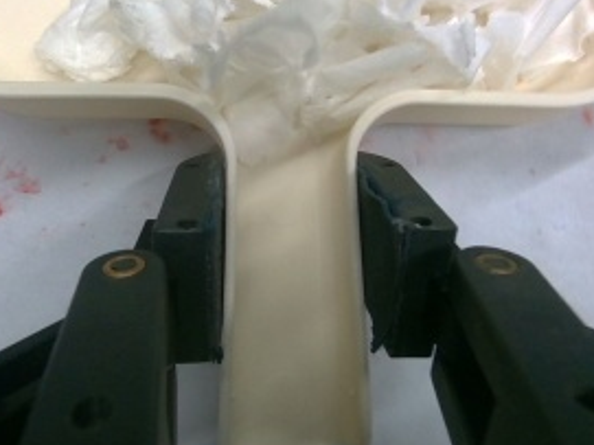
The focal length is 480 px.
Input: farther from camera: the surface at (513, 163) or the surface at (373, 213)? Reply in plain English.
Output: I think the surface at (513, 163).
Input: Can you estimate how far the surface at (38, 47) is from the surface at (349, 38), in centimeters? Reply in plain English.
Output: About 6.4 cm apart.
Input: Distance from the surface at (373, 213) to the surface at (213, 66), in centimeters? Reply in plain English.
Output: ~4.3 cm
